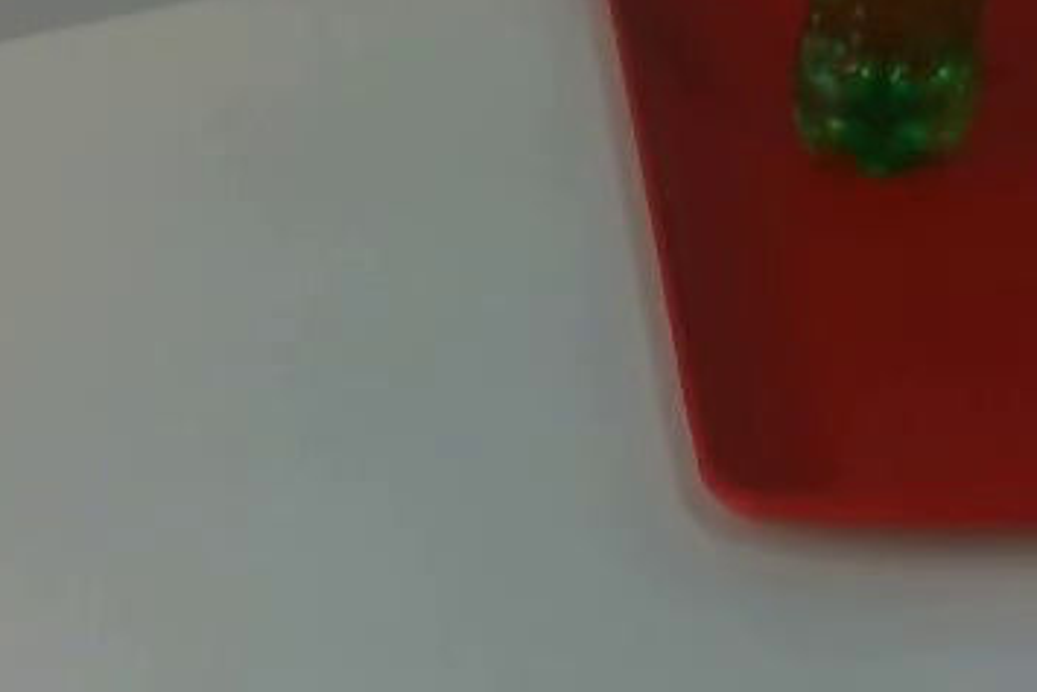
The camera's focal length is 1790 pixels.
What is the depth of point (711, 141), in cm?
64.3
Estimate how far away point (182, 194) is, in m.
0.65
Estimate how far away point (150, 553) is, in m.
0.54
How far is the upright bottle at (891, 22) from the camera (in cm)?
58.3
